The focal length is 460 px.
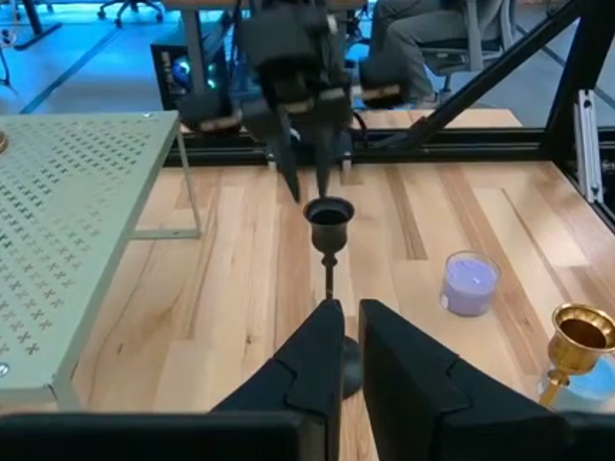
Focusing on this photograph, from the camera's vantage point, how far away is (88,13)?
4393 millimetres

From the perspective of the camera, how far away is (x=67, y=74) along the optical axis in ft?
11.012

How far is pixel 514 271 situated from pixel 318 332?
1.549ft

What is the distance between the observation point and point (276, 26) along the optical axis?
0.307 m

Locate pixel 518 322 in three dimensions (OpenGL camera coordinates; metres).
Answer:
(0.206, -0.089, -0.443)

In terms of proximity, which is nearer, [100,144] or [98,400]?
[98,400]

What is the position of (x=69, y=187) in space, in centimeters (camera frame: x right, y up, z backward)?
(-18.6, 3.4, -36.1)

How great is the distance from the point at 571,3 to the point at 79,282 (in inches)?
24.15

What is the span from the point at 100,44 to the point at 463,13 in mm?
3106

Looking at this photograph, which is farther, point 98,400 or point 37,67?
point 37,67

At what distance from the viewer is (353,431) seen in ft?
1.175

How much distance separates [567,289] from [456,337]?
0.476ft

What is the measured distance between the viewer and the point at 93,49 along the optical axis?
3.810m

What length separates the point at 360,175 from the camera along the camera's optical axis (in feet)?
2.177

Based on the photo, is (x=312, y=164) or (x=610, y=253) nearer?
(x=610, y=253)

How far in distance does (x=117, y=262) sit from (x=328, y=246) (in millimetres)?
139

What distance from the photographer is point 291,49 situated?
0.306 m

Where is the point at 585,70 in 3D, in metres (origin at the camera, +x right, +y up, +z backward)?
(0.366, 0.210, -0.604)

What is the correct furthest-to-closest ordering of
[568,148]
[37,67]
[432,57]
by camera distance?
[37,67] > [432,57] > [568,148]

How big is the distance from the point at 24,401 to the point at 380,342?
0.216 m

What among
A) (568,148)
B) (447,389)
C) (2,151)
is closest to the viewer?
(447,389)

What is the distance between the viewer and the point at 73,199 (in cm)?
34.7

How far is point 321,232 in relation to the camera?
301mm
